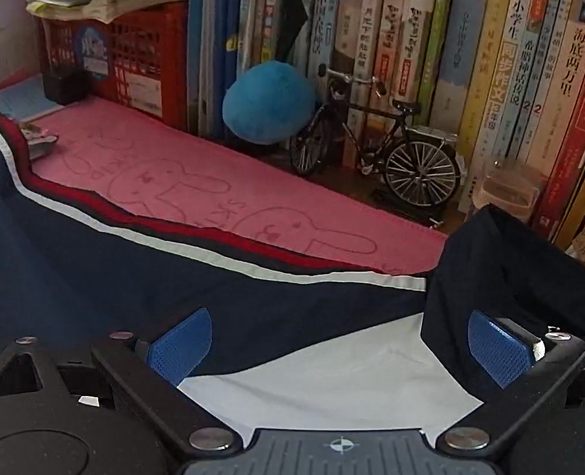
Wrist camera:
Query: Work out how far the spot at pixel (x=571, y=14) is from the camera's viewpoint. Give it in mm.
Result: 226
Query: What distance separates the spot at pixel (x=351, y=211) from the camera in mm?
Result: 352
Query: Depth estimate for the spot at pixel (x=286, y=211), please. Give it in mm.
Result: 349
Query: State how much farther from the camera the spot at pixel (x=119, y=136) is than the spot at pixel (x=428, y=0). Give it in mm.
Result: 144
